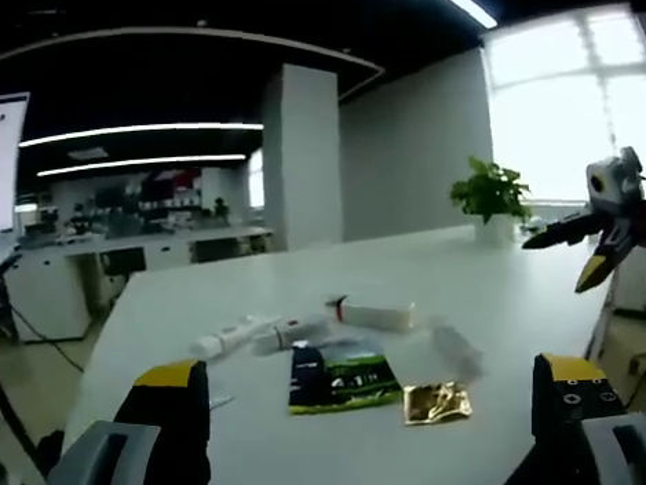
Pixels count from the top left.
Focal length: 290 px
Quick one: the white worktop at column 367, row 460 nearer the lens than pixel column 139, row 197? Yes.
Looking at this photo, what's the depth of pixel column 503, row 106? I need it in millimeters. Pixel column 503, row 106 sits about 2104 millimeters away.
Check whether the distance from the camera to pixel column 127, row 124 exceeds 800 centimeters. No.
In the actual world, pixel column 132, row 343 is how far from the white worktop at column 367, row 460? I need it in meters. The distance is about 0.417 meters.
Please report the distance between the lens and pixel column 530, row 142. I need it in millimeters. Pixel column 530, row 142 sits about 1956 millimeters away.
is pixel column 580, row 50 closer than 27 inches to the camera No.
